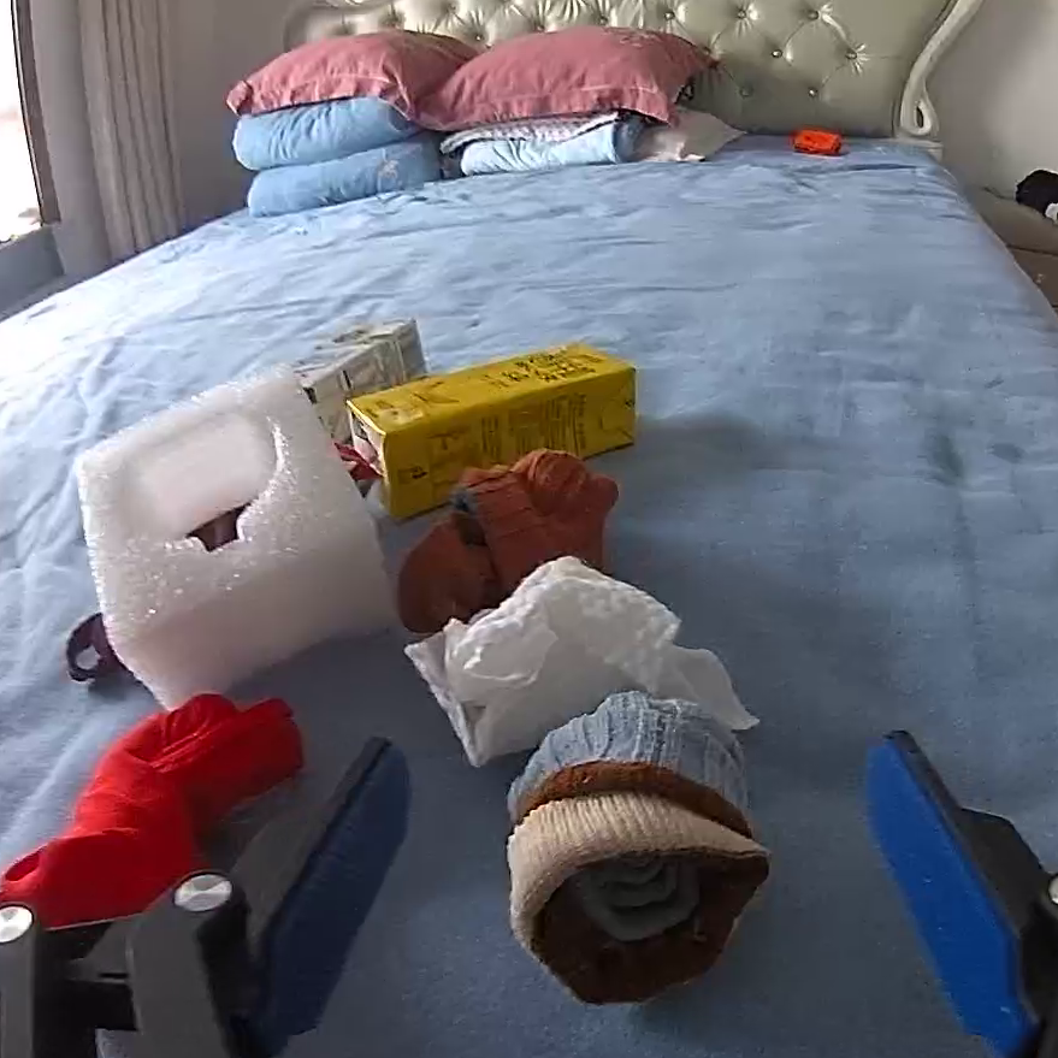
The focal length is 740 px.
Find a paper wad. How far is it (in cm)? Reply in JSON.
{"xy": [563, 643], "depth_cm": 16.2}
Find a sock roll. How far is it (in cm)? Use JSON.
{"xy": [636, 866], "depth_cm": 12.2}
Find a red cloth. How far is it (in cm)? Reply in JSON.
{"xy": [154, 805], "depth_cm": 13.3}
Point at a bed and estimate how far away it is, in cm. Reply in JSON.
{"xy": [876, 348], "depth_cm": 43.4}
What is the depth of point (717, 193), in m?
0.965
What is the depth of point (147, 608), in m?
0.168
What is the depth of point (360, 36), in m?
1.471
